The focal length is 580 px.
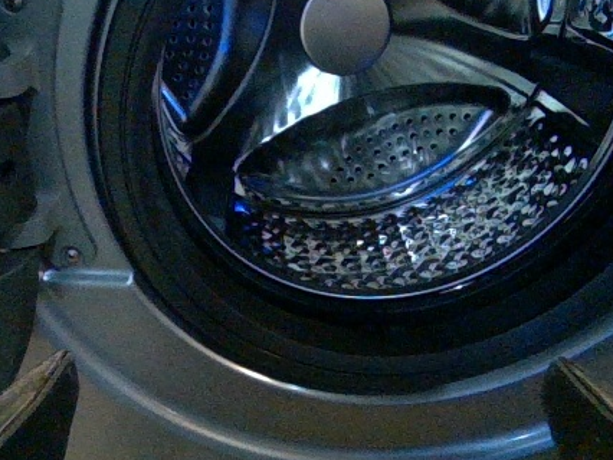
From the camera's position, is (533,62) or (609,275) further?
(533,62)

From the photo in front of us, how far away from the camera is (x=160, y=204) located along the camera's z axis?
0.357 m

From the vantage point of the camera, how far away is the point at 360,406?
0.418 m

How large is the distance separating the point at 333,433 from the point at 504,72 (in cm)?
53.5

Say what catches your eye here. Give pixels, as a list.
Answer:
- porthole (367, 351)
- drum (410, 222)

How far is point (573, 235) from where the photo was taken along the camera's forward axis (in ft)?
1.440

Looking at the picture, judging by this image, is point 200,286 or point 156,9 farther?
point 200,286

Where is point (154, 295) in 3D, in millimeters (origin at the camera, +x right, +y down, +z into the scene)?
(-100, 43, 369)

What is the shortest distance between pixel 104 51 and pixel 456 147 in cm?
57.3

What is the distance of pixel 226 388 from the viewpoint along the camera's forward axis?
0.405m

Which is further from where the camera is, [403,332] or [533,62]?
[533,62]

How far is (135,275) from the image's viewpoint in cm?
35.6

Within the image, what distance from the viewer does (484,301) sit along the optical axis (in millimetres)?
462

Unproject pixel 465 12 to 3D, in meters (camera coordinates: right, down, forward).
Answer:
(0.189, -0.261, 0.725)

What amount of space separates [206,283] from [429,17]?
19.49 inches

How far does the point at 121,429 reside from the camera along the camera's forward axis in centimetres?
41.4

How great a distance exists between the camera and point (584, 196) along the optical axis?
0.436m

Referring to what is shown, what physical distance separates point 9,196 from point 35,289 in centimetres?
6.6
